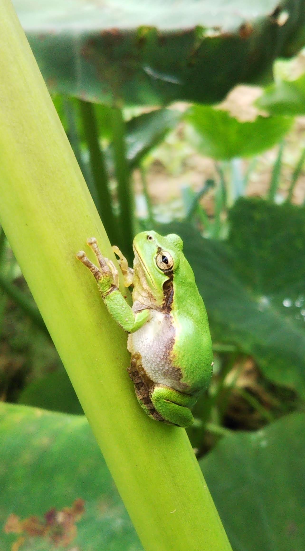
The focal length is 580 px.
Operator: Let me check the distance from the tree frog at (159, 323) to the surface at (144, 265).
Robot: 1.0 cm
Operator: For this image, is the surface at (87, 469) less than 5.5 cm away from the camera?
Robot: no
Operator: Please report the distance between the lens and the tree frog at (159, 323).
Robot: 9.7 cm
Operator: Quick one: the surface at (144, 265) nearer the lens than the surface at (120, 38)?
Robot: yes
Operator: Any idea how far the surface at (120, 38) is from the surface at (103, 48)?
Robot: 0.5 cm
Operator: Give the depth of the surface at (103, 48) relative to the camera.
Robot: 13.5 cm
